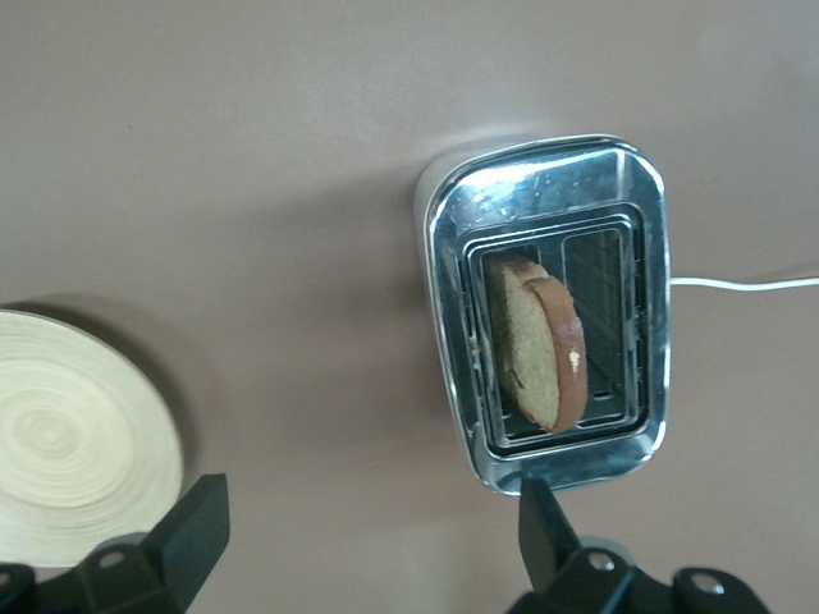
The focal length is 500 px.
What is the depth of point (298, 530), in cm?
59.2
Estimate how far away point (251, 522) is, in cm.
58.6
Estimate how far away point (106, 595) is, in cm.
9.5
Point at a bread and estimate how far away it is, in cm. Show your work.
Location: (539, 346)
Edges: (529, 262), (548, 431)
Size in pixels = √((548 − 529)² + (431 − 262)²) = 170 px
Physical size ≈ 10.7 cm
Depth = focal length × physical size / size in pixels = 500 × 10.7 / 170 = 31.5 cm
